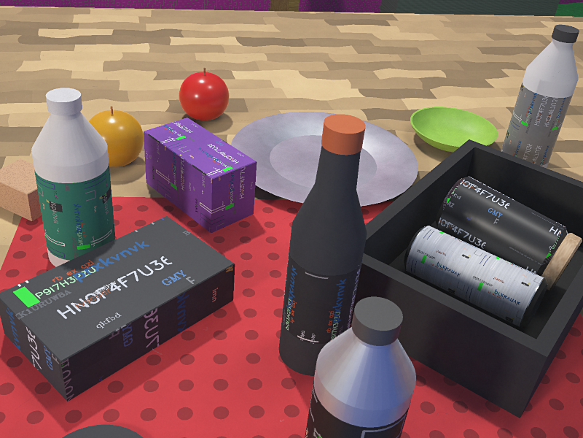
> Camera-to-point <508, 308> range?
Somewhere near 624 mm.
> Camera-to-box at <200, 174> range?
Somewhere near 705 mm.
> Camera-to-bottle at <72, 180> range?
Somewhere near 600 mm.
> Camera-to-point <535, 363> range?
Somewhere near 524 mm.
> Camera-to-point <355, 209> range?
Somewhere near 496 mm.
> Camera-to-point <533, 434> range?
Somewhere near 545 mm.
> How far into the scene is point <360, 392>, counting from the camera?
Approximately 406 mm.
